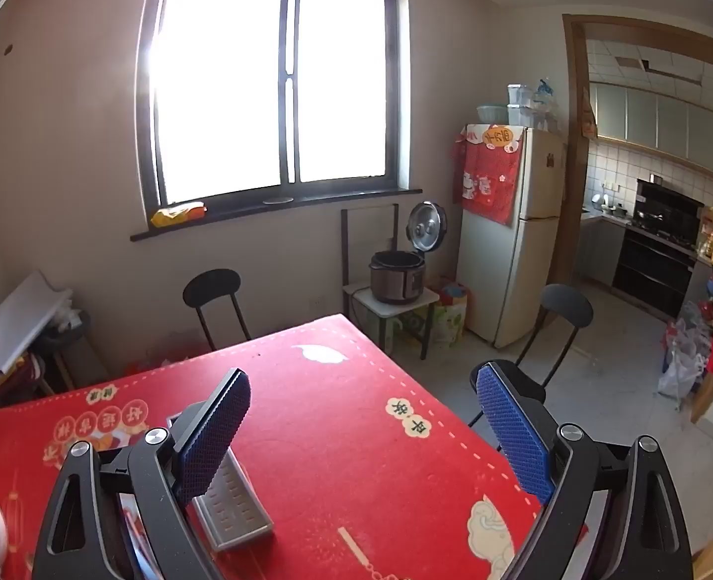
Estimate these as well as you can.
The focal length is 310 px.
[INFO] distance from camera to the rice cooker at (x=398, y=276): 1419 mm.
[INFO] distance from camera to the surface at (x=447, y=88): 1551 mm.
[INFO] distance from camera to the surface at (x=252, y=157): 1331 mm.
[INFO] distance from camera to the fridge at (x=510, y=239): 1539 mm.
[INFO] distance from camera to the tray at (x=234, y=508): 354 mm.
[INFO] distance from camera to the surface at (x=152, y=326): 1207 mm.
